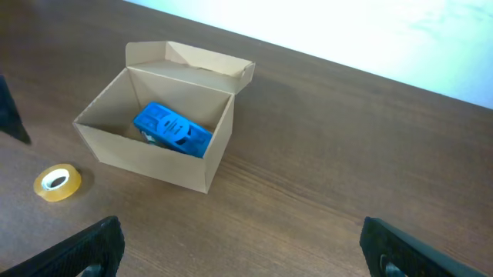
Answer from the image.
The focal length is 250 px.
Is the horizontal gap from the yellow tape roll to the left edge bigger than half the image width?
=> no
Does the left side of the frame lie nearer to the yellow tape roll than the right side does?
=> yes
